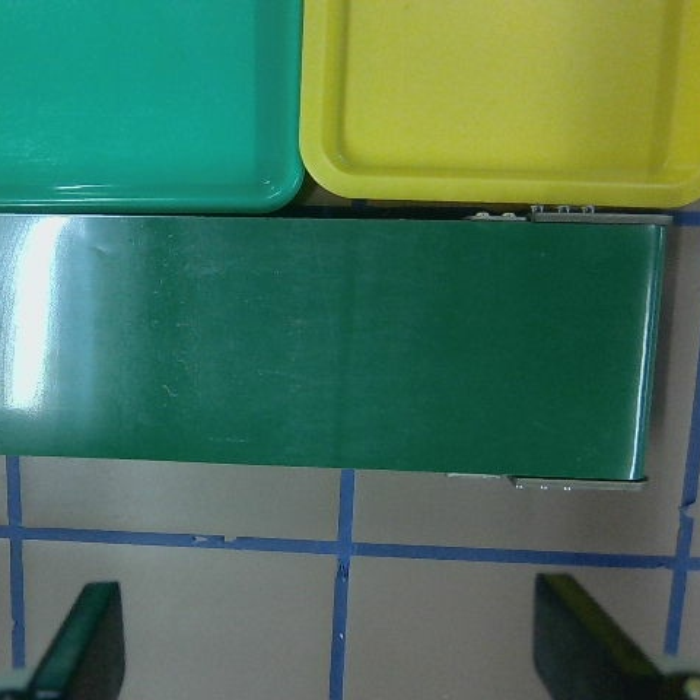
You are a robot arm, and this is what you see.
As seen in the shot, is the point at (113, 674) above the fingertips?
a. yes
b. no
b
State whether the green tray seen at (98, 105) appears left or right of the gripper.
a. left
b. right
a
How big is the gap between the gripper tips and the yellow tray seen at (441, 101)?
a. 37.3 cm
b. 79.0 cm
a
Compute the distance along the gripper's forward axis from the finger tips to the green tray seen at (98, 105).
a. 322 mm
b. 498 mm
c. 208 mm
a
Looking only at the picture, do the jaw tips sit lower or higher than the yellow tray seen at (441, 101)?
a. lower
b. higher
a
